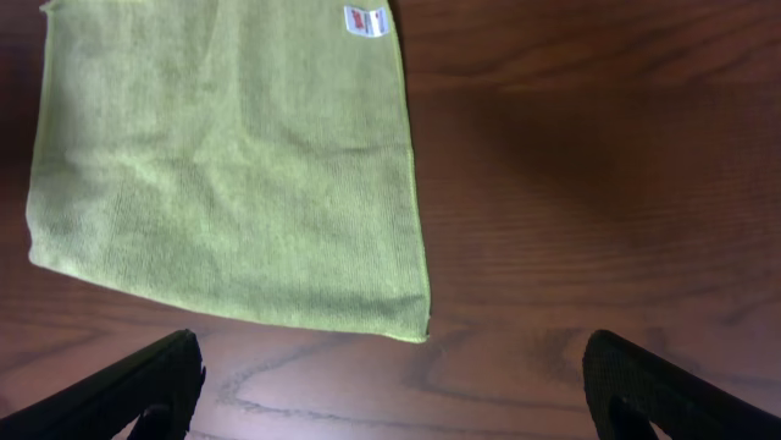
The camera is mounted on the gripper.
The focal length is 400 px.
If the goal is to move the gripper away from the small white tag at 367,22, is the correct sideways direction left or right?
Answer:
right
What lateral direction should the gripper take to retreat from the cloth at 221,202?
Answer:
right
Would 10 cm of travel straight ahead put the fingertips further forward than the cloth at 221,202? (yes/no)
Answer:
no
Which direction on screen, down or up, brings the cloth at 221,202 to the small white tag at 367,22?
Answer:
up
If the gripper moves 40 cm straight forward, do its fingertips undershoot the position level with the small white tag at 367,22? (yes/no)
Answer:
no
